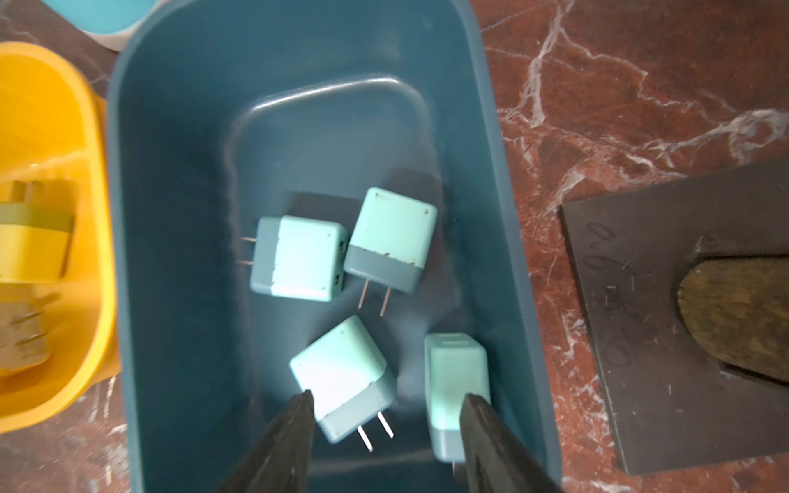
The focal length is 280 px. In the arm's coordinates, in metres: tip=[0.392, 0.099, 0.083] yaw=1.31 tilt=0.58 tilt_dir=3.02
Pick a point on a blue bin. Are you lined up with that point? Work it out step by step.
Blue bin: at (170, 214)
Spot straight below the gripper: (397, 353)
Gap right in the image ≈ -0.114 m
Gap up in the image ≈ 0.071 m
Image right, in the arm's axes = (cos(yaw), sin(yaw)) = (cos(1.31), sin(1.31)) = (0.258, 0.966)
Image up, in the arm's axes = (-sin(yaw), cos(yaw)) = (-0.966, 0.258)
Move = gap right × image right + gap up × image up = -0.114 × (0.258, 0.966) + 0.071 × (-0.966, 0.258) = (-0.098, -0.092) m
Target = tip + move = (0.392, 0.099) + (-0.098, -0.092) = (0.294, 0.007) m
Length of the move = √((-0.098)² + (-0.092)²) = 0.134 m
Lined up (within 0.02 m)? 0.134 ≥ 0.02, so no
